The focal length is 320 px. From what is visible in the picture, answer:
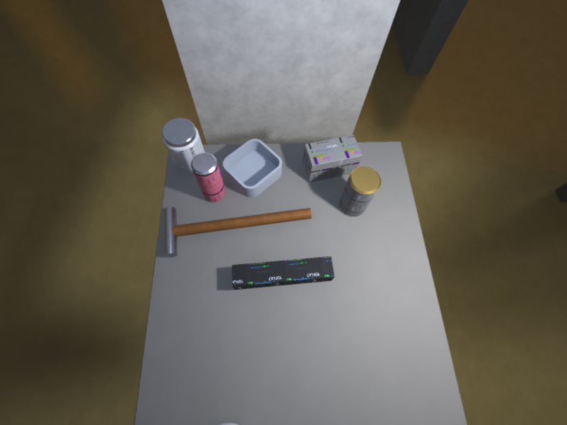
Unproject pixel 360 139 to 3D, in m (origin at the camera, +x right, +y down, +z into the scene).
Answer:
(0.388, -0.367, 1.614)

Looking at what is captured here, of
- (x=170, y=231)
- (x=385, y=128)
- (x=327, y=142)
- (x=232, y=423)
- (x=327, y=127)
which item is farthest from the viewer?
(x=385, y=128)

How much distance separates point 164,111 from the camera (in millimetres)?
1651

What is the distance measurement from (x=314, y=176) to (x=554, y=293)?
1.26 metres

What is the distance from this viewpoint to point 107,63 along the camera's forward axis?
177.9 centimetres

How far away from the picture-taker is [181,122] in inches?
28.26

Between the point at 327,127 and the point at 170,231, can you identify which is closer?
the point at 170,231

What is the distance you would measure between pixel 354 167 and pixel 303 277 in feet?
0.99

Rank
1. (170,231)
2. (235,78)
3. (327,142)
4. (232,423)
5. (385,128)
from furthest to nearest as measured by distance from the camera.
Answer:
(385,128) → (235,78) → (327,142) → (170,231) → (232,423)

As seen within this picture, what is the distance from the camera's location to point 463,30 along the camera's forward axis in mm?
1980

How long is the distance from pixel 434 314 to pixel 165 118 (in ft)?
4.93

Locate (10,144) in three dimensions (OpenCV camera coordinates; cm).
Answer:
(-131.4, -33.0, 154.2)

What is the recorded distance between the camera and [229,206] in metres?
0.76

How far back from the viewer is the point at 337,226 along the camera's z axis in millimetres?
743

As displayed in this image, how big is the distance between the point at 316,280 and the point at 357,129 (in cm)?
116.6

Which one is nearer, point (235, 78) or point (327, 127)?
point (235, 78)

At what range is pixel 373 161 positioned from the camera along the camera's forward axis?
2.691 feet

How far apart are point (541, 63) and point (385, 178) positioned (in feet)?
6.03

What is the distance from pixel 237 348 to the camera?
630 millimetres

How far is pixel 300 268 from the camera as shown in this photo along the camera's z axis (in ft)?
2.17

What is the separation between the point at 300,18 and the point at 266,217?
58.1cm

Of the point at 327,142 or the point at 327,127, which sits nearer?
the point at 327,142

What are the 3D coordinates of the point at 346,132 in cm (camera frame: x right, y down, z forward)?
(26.9, -33.9, 135.9)
